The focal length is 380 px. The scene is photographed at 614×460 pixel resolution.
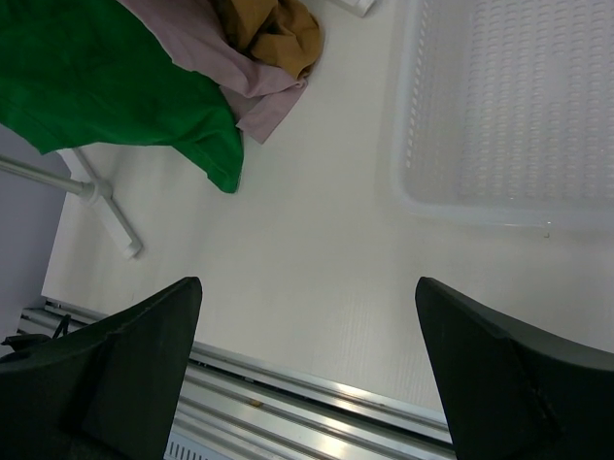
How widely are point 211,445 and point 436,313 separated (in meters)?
0.49

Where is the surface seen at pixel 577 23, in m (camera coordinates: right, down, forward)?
(0.277, -0.212, 0.385)

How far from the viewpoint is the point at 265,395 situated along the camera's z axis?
18.82 inches

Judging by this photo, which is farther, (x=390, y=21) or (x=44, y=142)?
(x=390, y=21)

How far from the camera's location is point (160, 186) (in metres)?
0.66

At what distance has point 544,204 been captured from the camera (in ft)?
1.20

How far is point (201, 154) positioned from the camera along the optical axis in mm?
594

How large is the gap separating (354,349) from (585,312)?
23.0 centimetres

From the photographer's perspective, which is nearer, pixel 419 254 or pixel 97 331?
pixel 97 331

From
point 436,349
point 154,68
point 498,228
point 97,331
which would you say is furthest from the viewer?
point 154,68

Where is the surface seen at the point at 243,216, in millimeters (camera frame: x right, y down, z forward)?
(-92, -19, 553)

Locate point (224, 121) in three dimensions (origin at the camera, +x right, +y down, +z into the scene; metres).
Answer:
(-0.122, -0.161, 0.569)

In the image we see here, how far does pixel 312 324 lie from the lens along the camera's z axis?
467mm

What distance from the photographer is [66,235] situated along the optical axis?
0.77m

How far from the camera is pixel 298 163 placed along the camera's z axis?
1.720 feet

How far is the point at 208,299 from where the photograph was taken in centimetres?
55.3

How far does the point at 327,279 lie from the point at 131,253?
35.5 cm

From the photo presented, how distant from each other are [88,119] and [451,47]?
42.3 centimetres

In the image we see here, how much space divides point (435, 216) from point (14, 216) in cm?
82.0

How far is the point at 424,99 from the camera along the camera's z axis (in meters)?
0.37

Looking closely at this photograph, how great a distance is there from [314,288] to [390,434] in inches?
7.16

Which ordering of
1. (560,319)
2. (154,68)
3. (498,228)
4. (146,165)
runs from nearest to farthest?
(560,319) → (498,228) → (154,68) → (146,165)

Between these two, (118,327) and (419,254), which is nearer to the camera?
(118,327)
